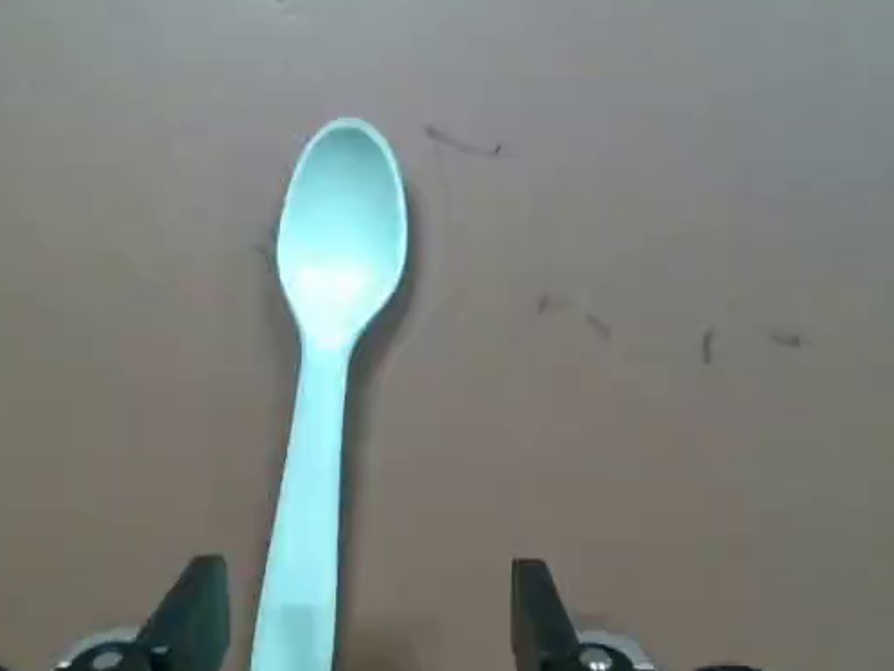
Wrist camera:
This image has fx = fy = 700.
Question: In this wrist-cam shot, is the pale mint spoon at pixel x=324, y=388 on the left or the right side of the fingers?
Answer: left

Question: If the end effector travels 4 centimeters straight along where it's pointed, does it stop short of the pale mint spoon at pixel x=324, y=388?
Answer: nope

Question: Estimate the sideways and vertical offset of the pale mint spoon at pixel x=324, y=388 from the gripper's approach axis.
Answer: left 1.4 centimeters and up 4.0 centimeters

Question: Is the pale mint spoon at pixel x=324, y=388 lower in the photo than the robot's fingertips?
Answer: nope

